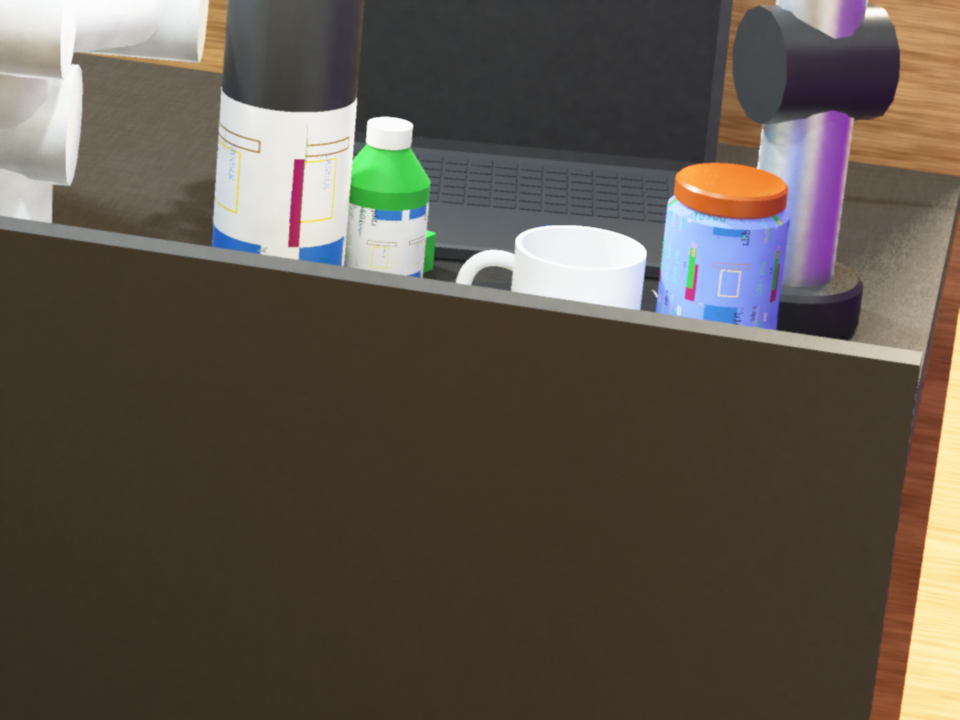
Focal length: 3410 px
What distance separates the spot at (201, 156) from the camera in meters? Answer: about 2.58 m
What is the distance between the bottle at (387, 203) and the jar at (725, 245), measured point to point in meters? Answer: about 0.25 m
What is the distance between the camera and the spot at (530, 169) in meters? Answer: about 2.58 m
